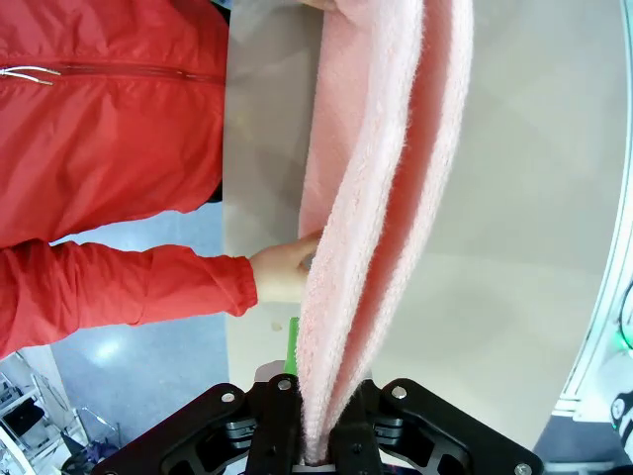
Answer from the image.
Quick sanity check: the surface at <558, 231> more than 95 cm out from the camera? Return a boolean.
False

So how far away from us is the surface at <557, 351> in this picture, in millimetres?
About 446 mm

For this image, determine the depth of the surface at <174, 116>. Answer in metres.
About 0.440 m

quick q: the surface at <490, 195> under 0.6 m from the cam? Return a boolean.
True

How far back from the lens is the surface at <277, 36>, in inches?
About 18.6 in

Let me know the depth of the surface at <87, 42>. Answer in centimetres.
About 28.7 cm

